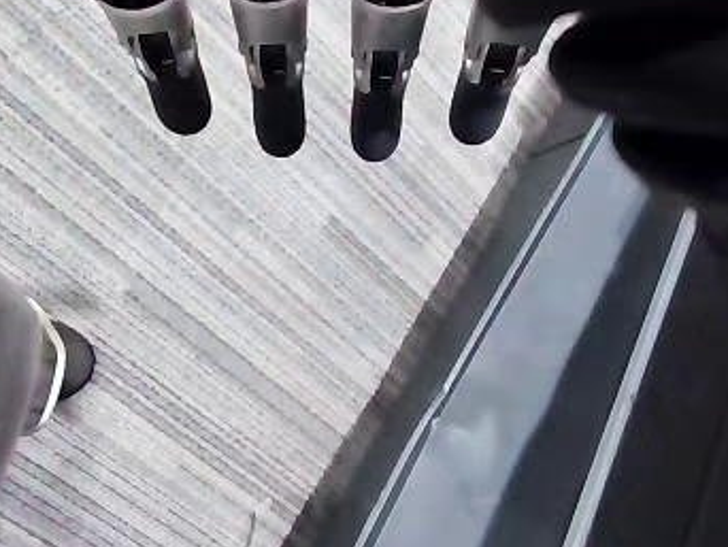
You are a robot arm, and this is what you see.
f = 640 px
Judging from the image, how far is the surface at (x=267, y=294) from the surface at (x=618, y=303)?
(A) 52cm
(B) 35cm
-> B
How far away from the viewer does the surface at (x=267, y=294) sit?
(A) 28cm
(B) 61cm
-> B
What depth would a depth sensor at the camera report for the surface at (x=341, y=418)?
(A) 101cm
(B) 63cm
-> B
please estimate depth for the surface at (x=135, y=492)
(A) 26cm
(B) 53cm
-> B
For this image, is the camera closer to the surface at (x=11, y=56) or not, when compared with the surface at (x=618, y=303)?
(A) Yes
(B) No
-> A
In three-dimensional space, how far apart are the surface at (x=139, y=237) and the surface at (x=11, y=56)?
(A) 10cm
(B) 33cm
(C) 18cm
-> C
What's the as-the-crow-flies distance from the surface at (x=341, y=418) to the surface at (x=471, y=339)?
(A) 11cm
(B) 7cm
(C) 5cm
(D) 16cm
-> D
